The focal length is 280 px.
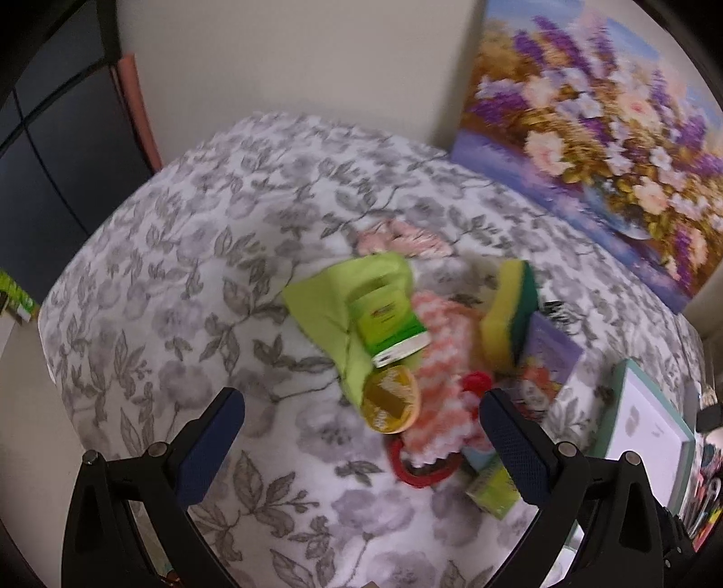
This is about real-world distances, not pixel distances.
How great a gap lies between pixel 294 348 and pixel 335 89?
1.743 feet

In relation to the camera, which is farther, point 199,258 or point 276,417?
point 199,258

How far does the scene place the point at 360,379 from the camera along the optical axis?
0.23 m

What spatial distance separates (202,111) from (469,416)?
41.06 inches

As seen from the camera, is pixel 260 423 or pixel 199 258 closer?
pixel 260 423

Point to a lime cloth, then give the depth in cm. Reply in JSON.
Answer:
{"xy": [326, 308], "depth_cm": 26.0}

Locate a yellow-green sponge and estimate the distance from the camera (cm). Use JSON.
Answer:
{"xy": [511, 312], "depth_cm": 19.9}

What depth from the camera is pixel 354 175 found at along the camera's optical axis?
0.38 m

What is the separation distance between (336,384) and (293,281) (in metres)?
0.12

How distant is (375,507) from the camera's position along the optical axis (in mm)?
184

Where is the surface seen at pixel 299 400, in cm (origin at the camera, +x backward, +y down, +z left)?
(-22.6, 7.6, 5.2)

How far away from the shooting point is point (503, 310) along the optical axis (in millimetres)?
206

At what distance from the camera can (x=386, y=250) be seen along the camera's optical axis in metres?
0.28

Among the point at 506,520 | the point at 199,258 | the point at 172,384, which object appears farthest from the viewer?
the point at 199,258

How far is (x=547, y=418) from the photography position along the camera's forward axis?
0.22 metres

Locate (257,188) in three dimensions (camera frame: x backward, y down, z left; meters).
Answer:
(-0.364, -0.182, 0.153)

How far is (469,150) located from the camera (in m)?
0.38

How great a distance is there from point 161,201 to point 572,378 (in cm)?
64.9

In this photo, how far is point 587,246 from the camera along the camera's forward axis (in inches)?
13.35
